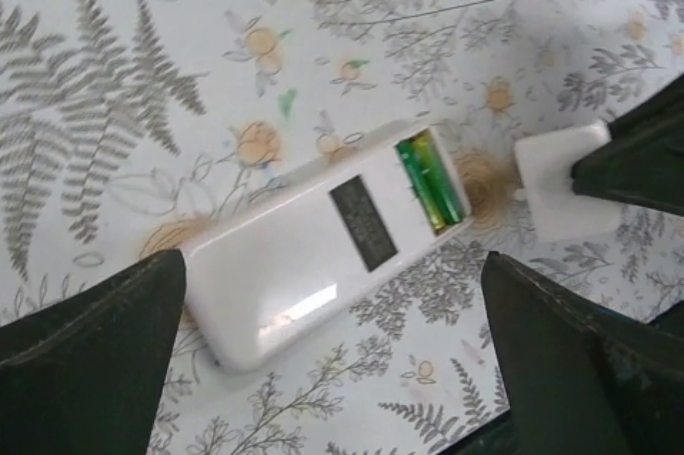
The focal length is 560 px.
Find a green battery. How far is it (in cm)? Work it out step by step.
Pixel: (404, 150)
Endpoints: (401, 141), (440, 230)
Apparent size = sqrt((440 - 401)**2 + (230 - 141)**2) = 97 px
Actual size ~ 4.3 cm
Distance = focal length * actual size / apparent size = 560 * 4.3 / 97 = 24.8 cm
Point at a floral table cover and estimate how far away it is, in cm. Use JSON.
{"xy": [136, 36], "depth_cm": 20.9}
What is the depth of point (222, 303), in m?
0.20
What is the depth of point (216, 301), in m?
0.19
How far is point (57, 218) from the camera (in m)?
0.19
